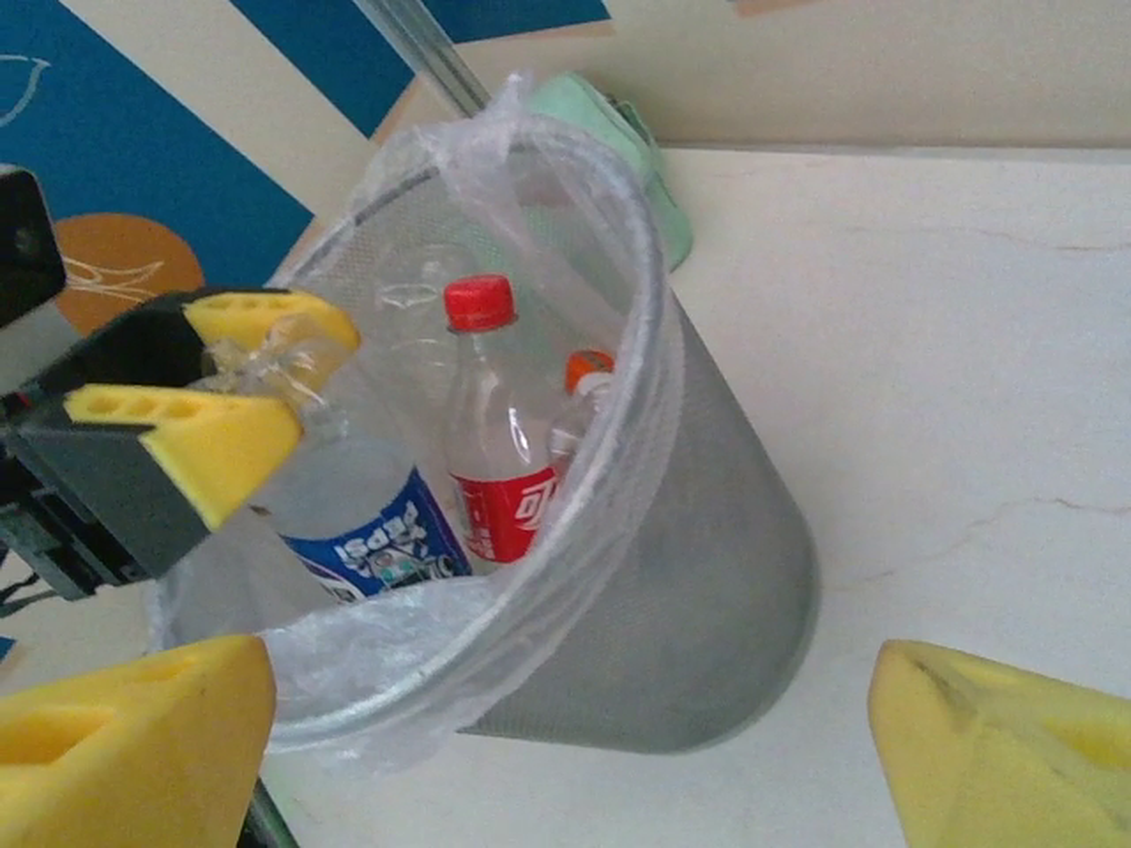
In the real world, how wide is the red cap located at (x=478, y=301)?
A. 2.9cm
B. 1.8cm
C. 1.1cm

A

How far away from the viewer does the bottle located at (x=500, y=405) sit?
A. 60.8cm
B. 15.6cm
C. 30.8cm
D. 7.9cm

C

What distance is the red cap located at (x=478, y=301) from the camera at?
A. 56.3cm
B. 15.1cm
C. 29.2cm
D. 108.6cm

C

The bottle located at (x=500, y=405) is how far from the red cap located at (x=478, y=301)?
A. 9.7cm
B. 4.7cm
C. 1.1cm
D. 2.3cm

B

